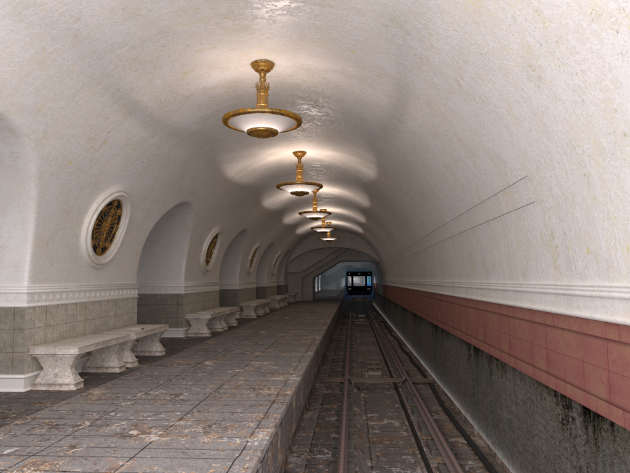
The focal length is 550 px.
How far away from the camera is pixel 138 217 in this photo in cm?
918

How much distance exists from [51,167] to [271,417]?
384 cm

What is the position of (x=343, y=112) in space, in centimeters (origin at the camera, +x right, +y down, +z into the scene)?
(44, -192, 847)

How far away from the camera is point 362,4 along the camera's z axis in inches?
195

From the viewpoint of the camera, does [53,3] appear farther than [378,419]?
No

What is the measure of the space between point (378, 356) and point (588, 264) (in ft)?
44.6

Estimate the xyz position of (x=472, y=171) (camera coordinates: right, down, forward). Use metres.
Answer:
(1.85, -0.76, 6.43)

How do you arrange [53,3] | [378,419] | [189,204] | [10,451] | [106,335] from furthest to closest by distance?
[189,204], [378,419], [106,335], [53,3], [10,451]

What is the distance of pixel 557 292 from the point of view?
461cm

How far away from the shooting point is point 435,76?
5417 mm

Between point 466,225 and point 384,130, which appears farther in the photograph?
point 384,130

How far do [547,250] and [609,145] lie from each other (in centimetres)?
163

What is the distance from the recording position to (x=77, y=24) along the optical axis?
16.4 ft

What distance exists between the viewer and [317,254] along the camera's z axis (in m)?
31.7

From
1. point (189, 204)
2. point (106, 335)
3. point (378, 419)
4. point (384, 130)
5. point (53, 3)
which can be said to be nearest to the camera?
point (53, 3)

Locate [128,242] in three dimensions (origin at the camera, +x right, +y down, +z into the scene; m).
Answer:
(-3.12, 0.10, 9.15)

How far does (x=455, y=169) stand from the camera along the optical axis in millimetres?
7012

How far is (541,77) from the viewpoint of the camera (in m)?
3.83

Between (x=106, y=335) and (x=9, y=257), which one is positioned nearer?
(x=9, y=257)

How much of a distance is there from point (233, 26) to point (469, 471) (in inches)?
228

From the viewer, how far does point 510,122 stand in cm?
471

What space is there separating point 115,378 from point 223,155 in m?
4.78

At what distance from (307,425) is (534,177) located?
18.3ft
